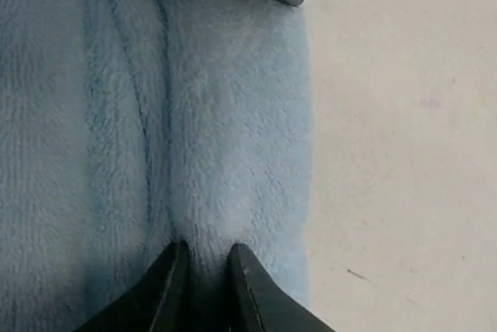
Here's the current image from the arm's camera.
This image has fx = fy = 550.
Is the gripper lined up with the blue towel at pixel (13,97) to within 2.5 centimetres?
nope
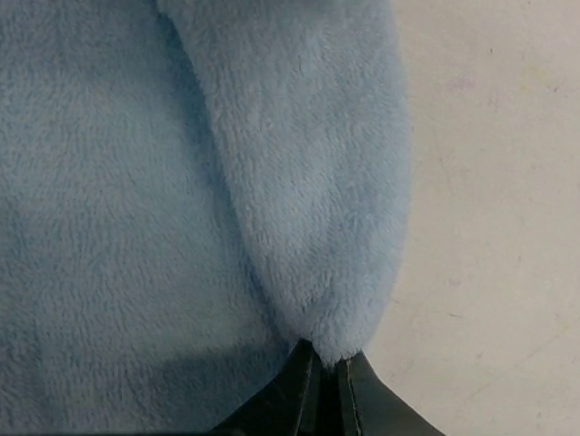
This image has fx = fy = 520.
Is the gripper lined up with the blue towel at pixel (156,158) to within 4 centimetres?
nope
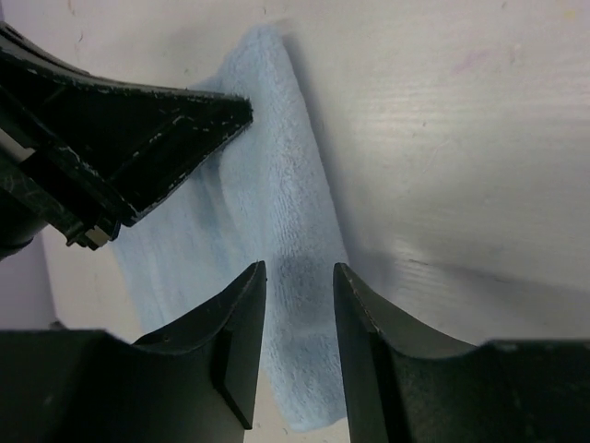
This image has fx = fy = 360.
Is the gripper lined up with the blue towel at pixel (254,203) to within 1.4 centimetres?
nope
